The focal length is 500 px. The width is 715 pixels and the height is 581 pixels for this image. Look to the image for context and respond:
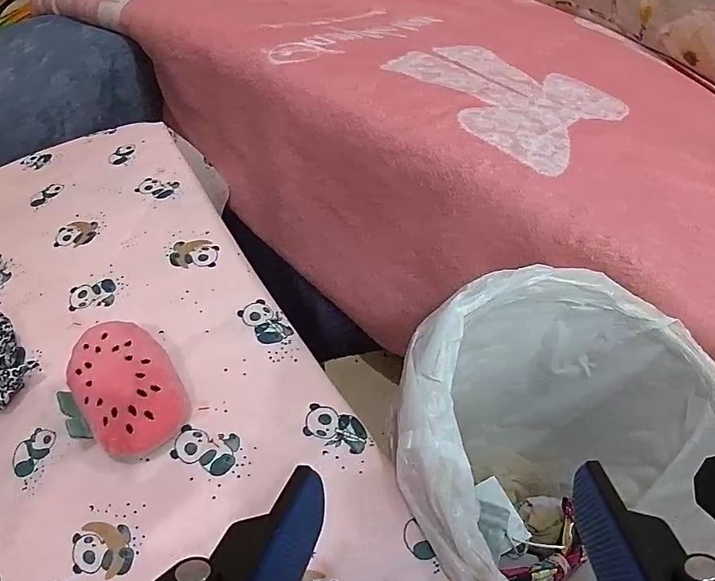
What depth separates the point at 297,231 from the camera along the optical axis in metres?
0.55

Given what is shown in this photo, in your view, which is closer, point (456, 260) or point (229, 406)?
point (229, 406)

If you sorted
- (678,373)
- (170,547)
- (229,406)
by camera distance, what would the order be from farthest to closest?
(678,373) > (229,406) > (170,547)

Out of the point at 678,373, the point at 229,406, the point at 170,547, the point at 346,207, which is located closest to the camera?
the point at 170,547

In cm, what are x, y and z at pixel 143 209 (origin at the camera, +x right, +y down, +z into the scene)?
(-16.7, -6.4, 36.2)

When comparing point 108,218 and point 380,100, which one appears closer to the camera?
point 108,218

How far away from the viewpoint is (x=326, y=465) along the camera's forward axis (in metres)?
0.24

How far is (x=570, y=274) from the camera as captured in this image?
1.093ft

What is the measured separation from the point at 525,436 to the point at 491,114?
0.30 m

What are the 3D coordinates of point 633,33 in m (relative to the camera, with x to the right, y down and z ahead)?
(0.504, -0.518, 0.778)

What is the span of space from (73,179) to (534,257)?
39.3cm

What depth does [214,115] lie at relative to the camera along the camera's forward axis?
565 mm

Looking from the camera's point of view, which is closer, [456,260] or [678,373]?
[678,373]

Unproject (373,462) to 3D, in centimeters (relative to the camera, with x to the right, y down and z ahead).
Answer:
(0.6, 8.8, 24.9)

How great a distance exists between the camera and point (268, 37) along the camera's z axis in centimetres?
49.9

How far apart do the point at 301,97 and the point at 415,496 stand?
0.37 metres

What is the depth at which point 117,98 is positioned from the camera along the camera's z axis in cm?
65.1

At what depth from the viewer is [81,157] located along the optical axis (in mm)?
404

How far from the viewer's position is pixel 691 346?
1.018 feet

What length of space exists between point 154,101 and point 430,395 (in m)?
0.67

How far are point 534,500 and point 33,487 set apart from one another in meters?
0.42

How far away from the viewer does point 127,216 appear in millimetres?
355

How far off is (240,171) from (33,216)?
277 mm
